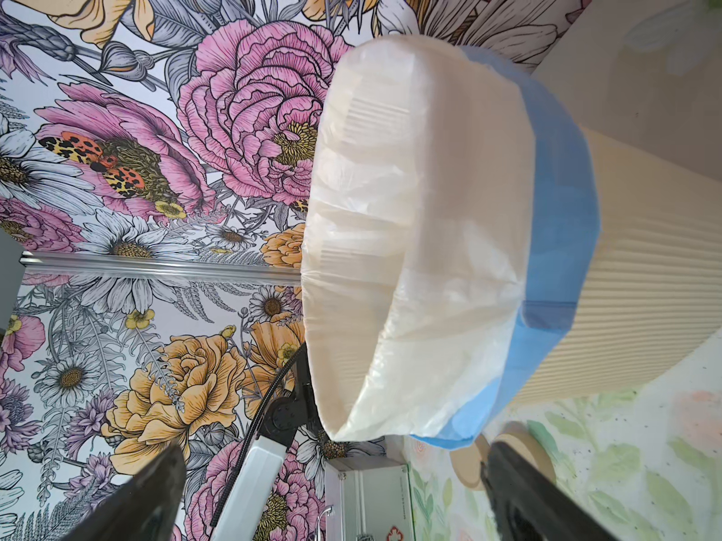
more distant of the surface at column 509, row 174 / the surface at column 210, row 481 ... surface at column 210, row 481
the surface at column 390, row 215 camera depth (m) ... 0.36
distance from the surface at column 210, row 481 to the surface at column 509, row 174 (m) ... 0.85
